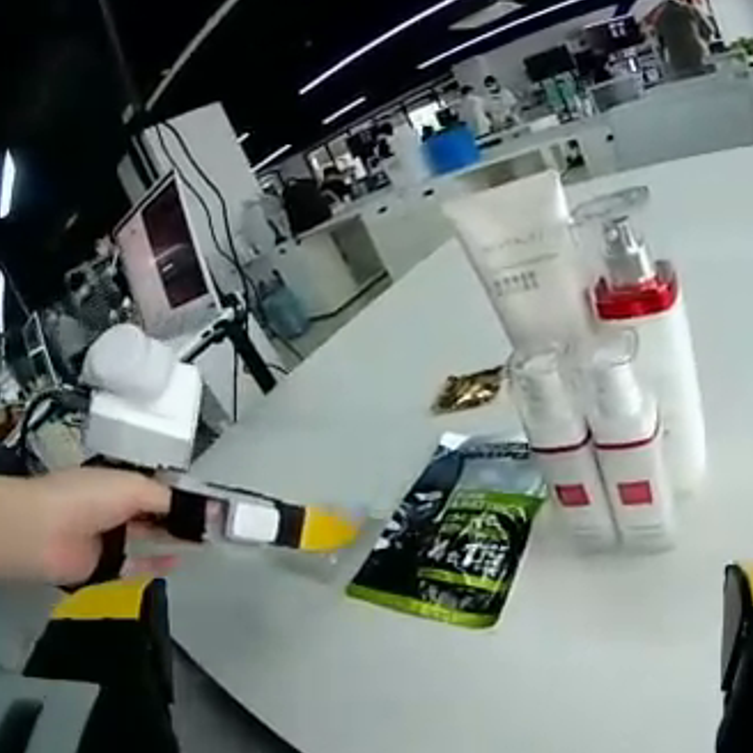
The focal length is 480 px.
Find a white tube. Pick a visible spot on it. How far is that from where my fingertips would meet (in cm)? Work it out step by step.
Where the fingertips would meet: at (484, 559), depth ≈ 12.8 cm
White tube: at (510, 228), depth ≈ 21.8 cm
Ahead = object depth − fingertip depth = 21.8 − 12.8 = 9.0 cm
Right of the fingertips ≈ 1.9 cm
Down from the fingertips ≈ -11.8 cm
Straight-line distance = √(ahead² + right² + down²) = √(9.0² + 1.9² + (-11.8)²) = 15.0 cm
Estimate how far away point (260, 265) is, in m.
3.639
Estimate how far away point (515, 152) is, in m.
2.480
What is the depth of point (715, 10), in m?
3.458
